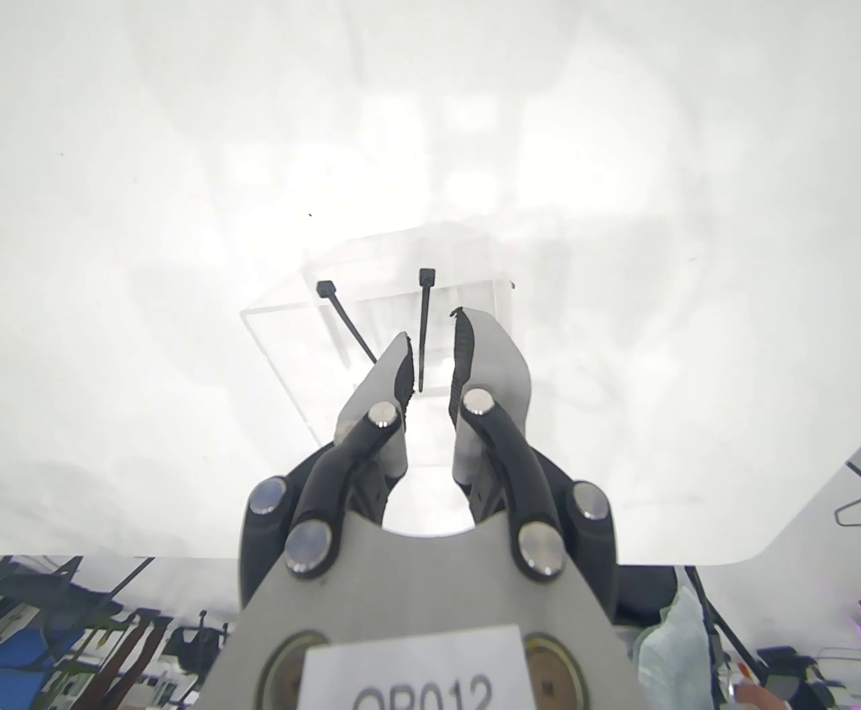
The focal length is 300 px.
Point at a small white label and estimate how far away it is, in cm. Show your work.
Pixel: (476, 669)
Edge pixels: (304, 667), (526, 667)
Size in pixels = 526 - 304 = 222 px
Actual size ≈ 3.2 cm
Depth = focal length · actual size / size in pixels = 300 · 3.2 / 222 = 4.3 cm
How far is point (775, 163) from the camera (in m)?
0.102
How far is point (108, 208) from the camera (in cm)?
12.5
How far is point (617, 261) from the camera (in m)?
0.124
